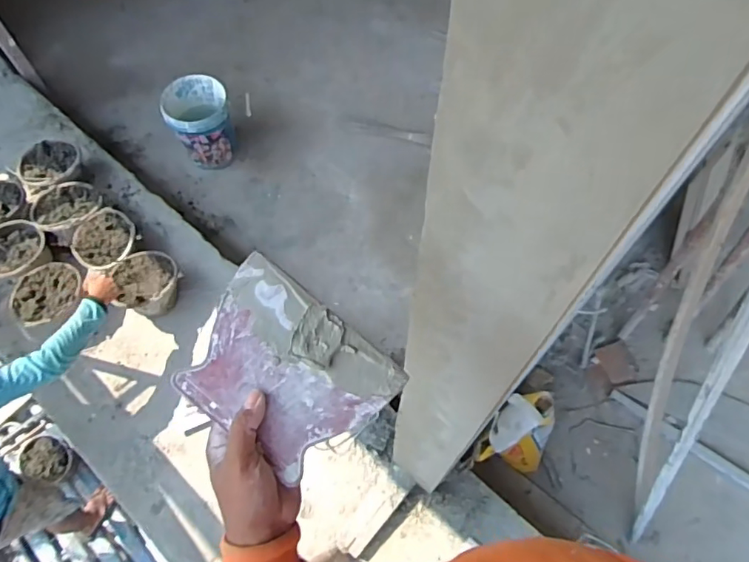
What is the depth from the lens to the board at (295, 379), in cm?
45.4
